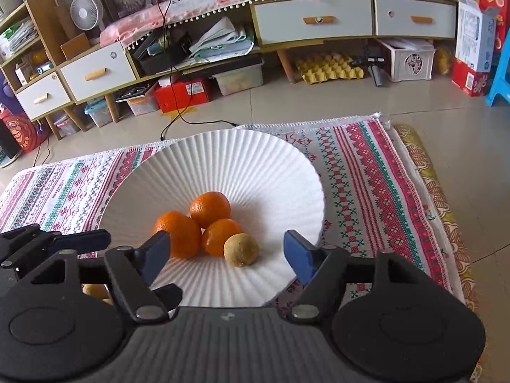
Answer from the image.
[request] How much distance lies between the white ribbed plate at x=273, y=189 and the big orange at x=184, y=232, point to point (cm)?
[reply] Roughly 9.0 cm in a straight line.
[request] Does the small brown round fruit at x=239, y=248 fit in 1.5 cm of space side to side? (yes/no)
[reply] No
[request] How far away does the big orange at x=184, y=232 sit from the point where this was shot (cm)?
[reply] Somewhere near 21.2 cm.
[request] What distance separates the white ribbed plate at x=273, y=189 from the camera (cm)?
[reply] Its depth is about 24.3 cm.
